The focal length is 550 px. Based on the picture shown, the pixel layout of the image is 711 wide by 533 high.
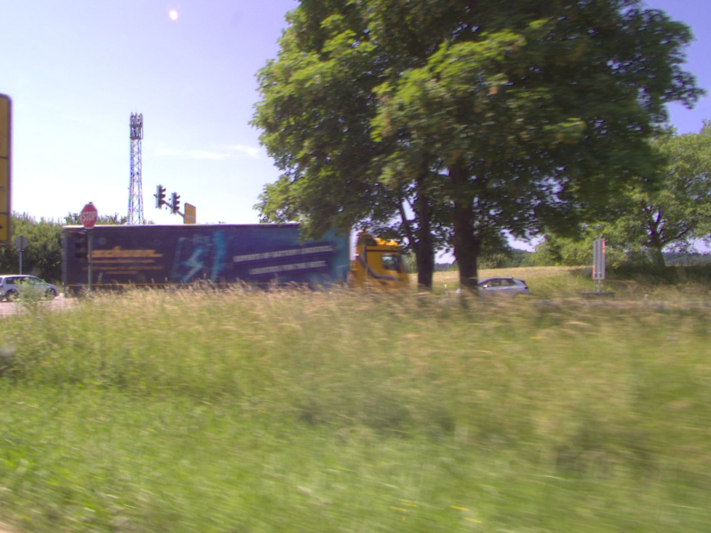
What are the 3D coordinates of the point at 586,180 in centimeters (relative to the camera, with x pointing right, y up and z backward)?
(398, 143, -1024)

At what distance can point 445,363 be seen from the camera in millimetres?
6183

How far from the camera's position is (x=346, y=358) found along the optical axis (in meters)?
6.90

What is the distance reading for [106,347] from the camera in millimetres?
7501

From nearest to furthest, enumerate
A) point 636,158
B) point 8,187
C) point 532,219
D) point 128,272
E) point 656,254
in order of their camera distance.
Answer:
point 8,187, point 636,158, point 532,219, point 128,272, point 656,254

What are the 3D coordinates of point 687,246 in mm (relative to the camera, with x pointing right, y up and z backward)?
(26093, 1564, -47752)

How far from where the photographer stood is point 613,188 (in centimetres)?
1083

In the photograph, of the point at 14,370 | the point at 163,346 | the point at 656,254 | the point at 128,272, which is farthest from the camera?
the point at 656,254

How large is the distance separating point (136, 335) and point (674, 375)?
6.48m

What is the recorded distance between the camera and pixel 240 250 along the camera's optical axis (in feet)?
83.5

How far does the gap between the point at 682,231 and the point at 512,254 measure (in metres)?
39.7

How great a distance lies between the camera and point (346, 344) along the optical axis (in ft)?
22.7

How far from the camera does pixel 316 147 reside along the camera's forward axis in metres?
12.1

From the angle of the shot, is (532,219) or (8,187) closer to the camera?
(8,187)

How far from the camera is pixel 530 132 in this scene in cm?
974

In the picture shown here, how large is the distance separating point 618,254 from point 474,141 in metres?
38.3

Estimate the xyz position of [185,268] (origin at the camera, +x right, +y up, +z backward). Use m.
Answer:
(-8.00, -0.08, -25.23)

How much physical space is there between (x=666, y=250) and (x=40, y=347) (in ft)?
165

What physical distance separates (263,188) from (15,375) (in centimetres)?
1331

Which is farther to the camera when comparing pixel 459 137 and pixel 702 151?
pixel 702 151

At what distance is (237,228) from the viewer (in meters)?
25.4

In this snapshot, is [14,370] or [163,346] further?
[14,370]

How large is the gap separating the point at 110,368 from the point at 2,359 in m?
1.66
